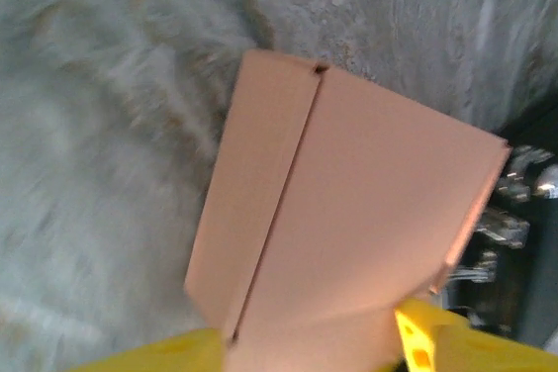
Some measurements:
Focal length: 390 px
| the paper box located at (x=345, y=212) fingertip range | 2.5 in |
